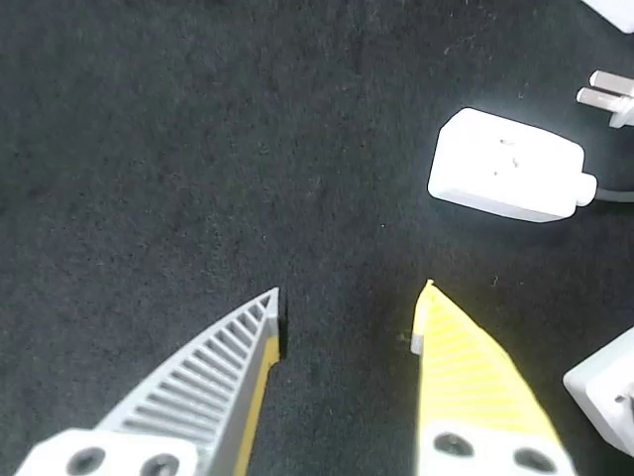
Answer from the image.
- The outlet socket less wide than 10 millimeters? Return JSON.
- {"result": false}
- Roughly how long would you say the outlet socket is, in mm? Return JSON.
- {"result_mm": 58}
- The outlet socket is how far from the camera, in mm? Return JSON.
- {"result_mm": 155}
